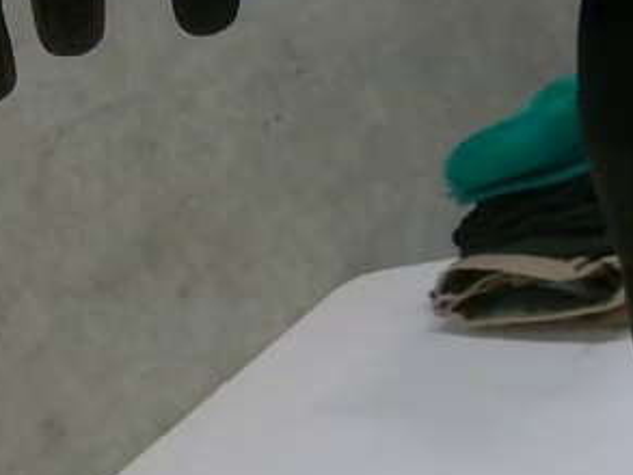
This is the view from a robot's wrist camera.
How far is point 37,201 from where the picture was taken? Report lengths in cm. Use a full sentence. The distance between the lens and point 37,201 is 74.6 centimetres.
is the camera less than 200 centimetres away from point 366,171 Yes.
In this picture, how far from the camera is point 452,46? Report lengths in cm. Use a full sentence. The depth of point 452,46 is 129.4 centimetres.
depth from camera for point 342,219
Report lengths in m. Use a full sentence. From the lens, point 342,219 is about 1.056 metres away.
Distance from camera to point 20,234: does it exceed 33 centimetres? Yes.
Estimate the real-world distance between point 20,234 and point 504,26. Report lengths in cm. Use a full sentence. The Euclidean distance from point 20,234 to point 504,26 measures 93.7 centimetres.
